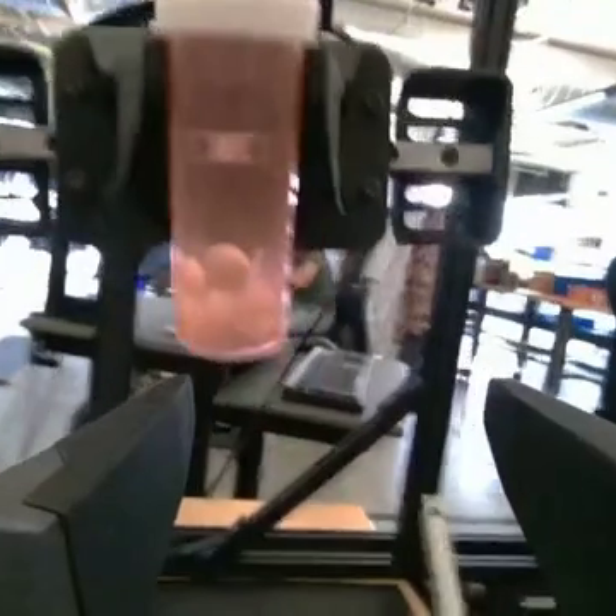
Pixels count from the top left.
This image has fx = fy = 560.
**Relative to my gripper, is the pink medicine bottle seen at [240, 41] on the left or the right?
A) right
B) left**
B) left

